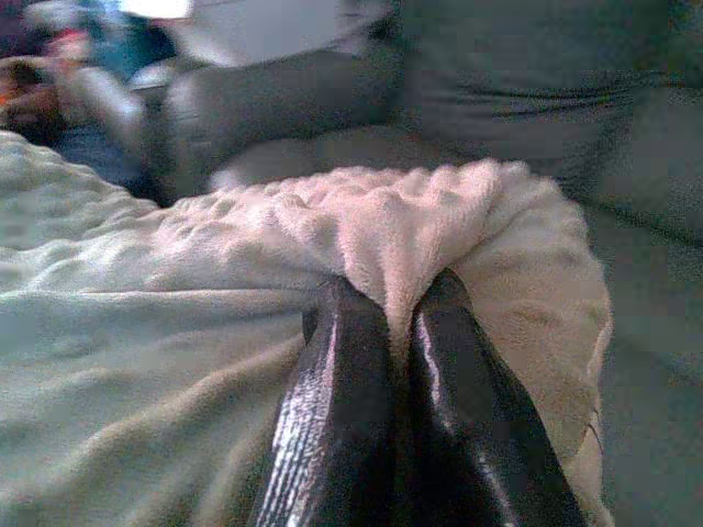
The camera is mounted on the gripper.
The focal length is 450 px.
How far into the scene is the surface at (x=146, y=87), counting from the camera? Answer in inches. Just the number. 40.9
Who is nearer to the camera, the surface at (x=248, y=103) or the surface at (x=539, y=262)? surface at (x=539, y=262)
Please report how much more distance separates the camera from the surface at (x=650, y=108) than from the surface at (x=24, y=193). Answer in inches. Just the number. 24.3
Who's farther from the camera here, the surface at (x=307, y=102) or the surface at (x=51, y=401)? surface at (x=307, y=102)
